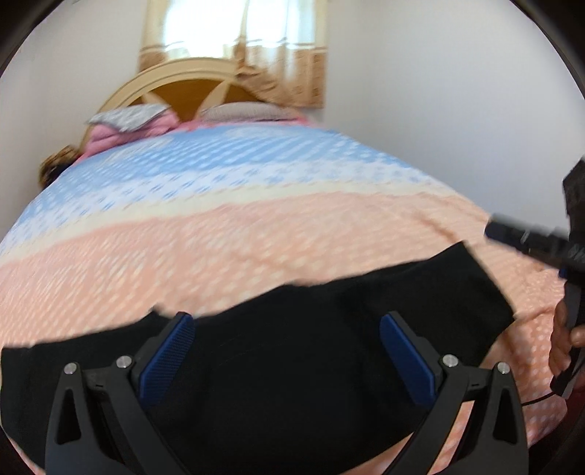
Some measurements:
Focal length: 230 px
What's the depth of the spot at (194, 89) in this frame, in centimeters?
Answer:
125.5 centimeters.
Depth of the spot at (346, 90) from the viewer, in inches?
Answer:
65.3 inches.
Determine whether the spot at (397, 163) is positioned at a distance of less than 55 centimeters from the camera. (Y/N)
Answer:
N.
